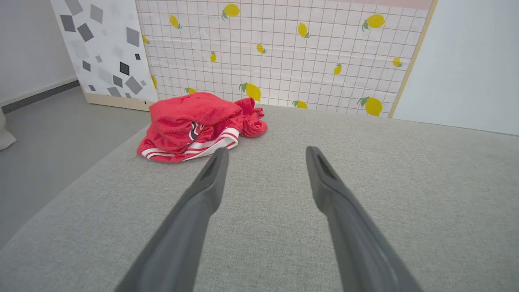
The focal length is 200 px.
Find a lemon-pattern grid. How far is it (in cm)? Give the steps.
Pixel: (303, 54)
Edges: (145, 41), (409, 62)
Size in the image = sqrt((409 - 145)^2 + (62 - 41)^2) = 265 px
True size ≈ 121.6 cm
Depth = focal length * true size / size in the image = 200 * 121.6 / 265 = 91.8 cm
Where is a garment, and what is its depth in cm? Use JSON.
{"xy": [199, 125], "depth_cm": 28.4}
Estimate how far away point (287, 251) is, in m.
0.193
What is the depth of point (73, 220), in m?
0.219
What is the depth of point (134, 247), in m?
0.194
